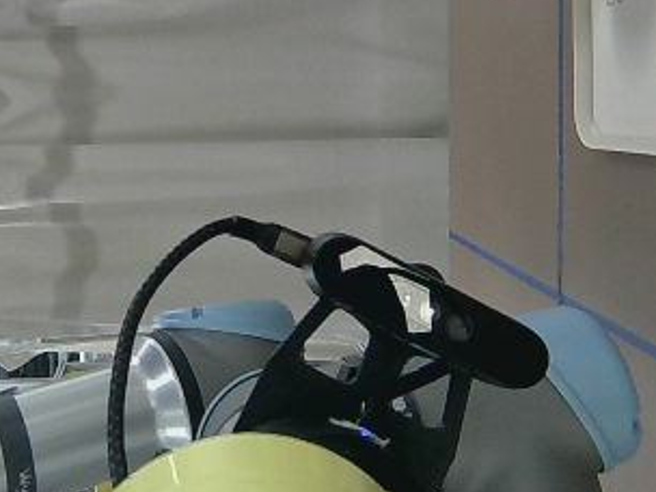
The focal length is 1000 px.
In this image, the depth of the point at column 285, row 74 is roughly 75.6 in.
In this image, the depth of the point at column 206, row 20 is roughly 73.9 in.
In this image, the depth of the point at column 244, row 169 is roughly 75.6 in.
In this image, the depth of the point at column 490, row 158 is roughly 47.4 in.
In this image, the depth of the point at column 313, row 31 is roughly 75.2 in.
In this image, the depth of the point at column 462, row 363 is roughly 14.6 in.
